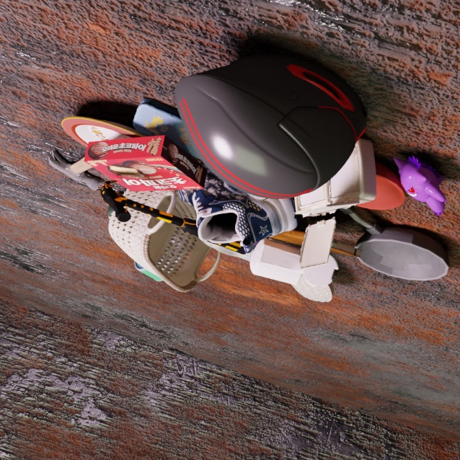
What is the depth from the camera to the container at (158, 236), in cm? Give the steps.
Edges: (112, 214), (195, 287)
Physical size across the view ≈ 22.2 cm
Apparent size = √((195 − 112)² + (287 − 214)²) = 111 px
Focal length ≈ 660 px
Distance from the camera = focal length × physical size / apparent size = 660 × 22.2 / 111 = 132.0 cm
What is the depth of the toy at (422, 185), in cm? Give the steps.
Edges: (394, 161), (445, 199)
Physical size across the view ≈ 9.5 cm
Apparent size = √((445 − 394)² + (199 − 161)²) = 64 px
Distance from the camera = focal length × physical size / apparent size = 660 × 9.5 / 64 = 98.0 cm
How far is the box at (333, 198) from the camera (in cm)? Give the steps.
Edges: (369, 141), (300, 265)
Physical size across the view ≈ 20.9 cm
Apparent size = √((369 − 300)² + (265 − 141)²) = 142 px
Distance from the camera = focal length × physical size / apparent size = 660 × 20.9 / 142 = 97.1 cm
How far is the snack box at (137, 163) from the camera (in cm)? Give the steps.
Edges: (89, 165), (198, 162)
Physical size across the view ≈ 18.2 cm
Apparent size = √((198 − 89)² + (165 − 162)²) = 109 px
Distance from the camera = focal length × physical size / apparent size = 660 × 18.2 / 109 = 110.2 cm
